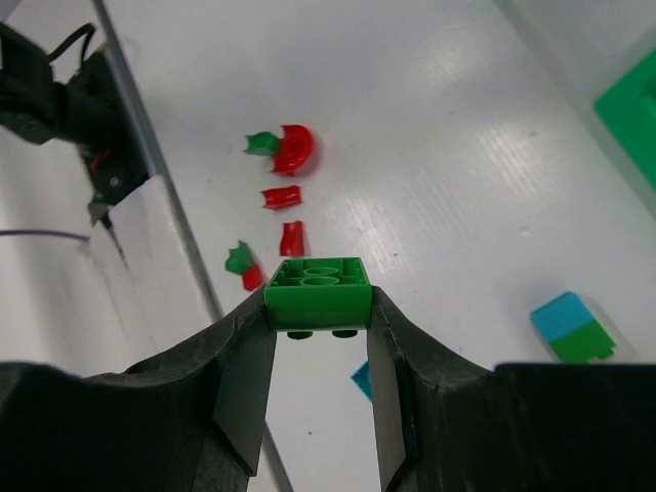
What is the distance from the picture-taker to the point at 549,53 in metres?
0.29

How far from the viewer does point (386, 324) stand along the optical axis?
0.10 meters

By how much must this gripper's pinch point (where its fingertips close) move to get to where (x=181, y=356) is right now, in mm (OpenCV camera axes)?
(-27, 5, -66)

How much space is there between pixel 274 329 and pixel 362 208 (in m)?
0.23

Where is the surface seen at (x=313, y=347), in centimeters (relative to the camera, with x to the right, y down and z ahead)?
(-2.1, 9.3, 36.0)

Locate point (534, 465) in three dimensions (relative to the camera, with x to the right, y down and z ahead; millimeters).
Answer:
(15, 17, 30)

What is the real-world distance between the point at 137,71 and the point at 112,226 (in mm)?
191

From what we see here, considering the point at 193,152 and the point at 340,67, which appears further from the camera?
the point at 193,152

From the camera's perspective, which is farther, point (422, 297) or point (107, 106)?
point (107, 106)

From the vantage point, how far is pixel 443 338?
12.26 inches

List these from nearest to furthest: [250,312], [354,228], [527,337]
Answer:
[250,312] < [527,337] < [354,228]

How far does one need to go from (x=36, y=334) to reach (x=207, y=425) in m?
0.63

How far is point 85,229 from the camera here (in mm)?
522

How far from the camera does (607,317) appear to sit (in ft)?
0.88

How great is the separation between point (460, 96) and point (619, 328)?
0.661ft

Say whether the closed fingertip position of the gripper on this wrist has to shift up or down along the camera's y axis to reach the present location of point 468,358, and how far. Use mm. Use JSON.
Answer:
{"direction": "down", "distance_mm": 68}

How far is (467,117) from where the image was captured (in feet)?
1.03

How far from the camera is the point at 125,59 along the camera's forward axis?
0.50 meters

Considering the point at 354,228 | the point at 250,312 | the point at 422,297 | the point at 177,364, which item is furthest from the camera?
the point at 354,228

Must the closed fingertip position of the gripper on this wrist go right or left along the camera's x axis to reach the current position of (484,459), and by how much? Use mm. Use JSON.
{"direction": "right", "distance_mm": 20}

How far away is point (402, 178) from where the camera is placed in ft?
1.10

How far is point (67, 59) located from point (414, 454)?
2.194ft

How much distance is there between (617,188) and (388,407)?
0.27 metres

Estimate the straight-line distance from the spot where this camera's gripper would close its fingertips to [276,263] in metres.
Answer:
0.24

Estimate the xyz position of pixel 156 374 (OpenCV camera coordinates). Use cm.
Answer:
(-3.0, 2.2, 6.8)

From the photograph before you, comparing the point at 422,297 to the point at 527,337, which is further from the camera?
the point at 422,297

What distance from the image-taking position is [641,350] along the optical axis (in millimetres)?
258
